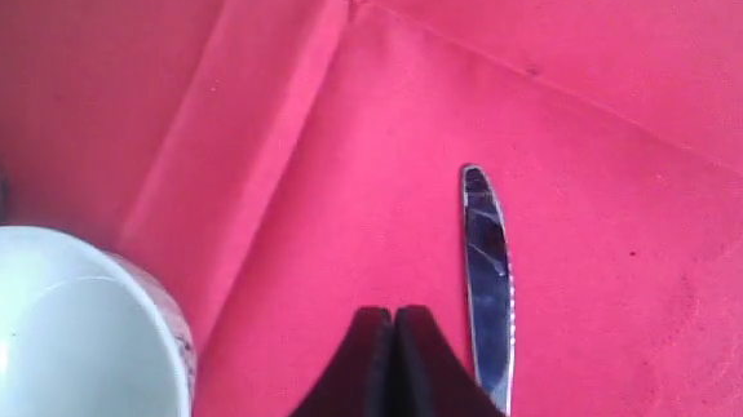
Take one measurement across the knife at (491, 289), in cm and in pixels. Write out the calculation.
True span ≈ 1.8 cm
Opposite edges: (467, 291), (513, 288)
Span in the image = √((513 − 467)² + (291 − 288)²) = 46 px
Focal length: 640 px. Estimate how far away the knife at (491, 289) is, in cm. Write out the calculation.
Distance from the camera = focal length × true span / span in the image = 640 × 1.8 / 46 = 25.0 cm
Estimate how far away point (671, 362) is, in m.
0.243
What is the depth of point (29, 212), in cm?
28.7
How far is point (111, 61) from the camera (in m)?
0.277
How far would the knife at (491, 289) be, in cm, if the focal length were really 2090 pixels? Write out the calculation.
Distance from the camera = focal length × true span / span in the image = 2090 × 1.8 / 46 = 81.8 cm
